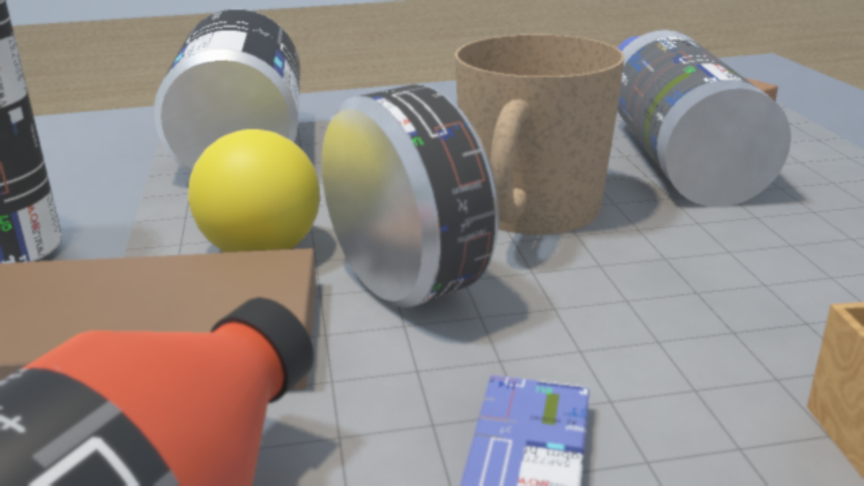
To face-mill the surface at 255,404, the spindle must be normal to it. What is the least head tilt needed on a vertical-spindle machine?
77°.
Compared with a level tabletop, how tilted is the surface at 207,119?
90°.
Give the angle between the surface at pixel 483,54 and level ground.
88°.
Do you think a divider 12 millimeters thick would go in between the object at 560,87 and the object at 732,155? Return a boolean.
True
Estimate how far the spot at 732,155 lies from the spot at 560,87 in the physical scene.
107 millimeters.
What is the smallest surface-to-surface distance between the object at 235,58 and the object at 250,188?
52 millimeters.
